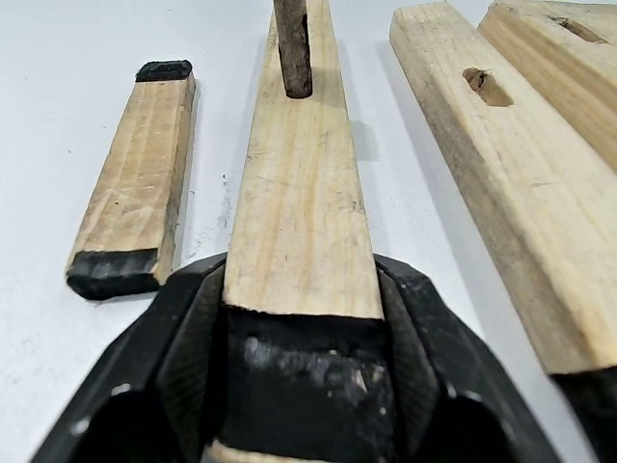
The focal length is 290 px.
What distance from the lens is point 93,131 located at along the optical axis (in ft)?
0.444

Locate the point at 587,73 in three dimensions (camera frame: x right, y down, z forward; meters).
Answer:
(0.123, -0.076, 0.126)

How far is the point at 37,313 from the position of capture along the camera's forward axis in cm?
8.7

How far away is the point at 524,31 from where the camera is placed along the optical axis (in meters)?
0.156

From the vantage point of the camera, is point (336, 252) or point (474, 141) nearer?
point (336, 252)

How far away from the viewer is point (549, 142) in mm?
101

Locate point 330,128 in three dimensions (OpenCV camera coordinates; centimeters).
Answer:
(0.8, -4.5, 11.2)

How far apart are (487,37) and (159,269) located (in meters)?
0.231

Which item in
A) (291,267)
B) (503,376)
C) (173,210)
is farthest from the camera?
(173,210)

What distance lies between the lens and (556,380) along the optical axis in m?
0.077

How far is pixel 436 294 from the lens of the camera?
0.068 meters

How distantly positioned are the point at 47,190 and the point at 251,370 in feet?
0.366

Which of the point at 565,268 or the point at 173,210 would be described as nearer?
the point at 565,268

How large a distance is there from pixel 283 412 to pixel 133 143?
0.112 meters

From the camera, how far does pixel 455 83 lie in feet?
0.416

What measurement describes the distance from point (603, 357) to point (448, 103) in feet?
0.335

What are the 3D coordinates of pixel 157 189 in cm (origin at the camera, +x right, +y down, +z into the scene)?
(-5.2, -2.0, 10.2)

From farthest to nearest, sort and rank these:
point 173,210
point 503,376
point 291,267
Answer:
1. point 173,210
2. point 291,267
3. point 503,376

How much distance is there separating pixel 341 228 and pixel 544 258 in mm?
54

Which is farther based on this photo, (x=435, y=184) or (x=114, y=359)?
(x=435, y=184)

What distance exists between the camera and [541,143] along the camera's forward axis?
0.101 metres

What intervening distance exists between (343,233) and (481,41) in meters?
0.141

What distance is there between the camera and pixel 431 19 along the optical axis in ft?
0.551
